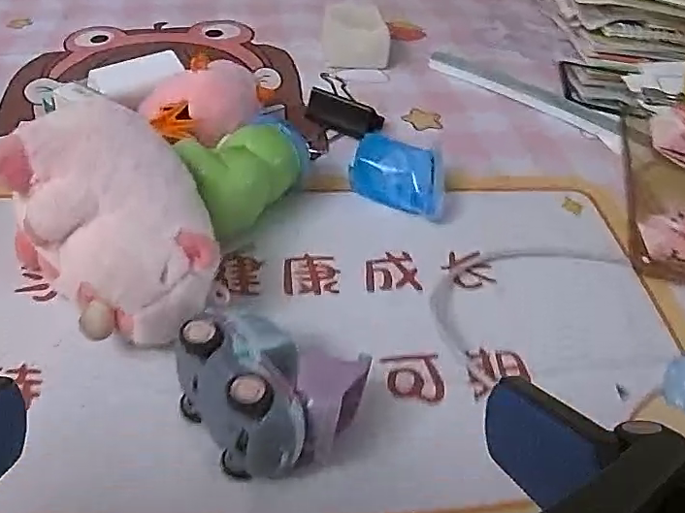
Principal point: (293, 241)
Operator: where is the pink plush pig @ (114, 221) relative to the camera? answer as x, y, z in cm, using x right, y down, z forward.
Robot: (-5.4, 0.3, 28.0)
Operator: How is the green toy positioned relative to the camera? Give its x, y, z in cm, where the axes are x right, y down, z forward.
Robot: (0.3, -2.5, 34.8)
Operator: Give three numbers, x, y, z, in cm: the position of the grey toy car relative to the camera, with axes x right, y down, z forward.
Robot: (0.7, 6.2, 23.3)
